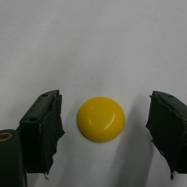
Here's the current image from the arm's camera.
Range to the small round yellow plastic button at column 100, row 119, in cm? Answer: About 10.8 cm.
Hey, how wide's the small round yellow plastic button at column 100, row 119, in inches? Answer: My estimate is 1.2 in.
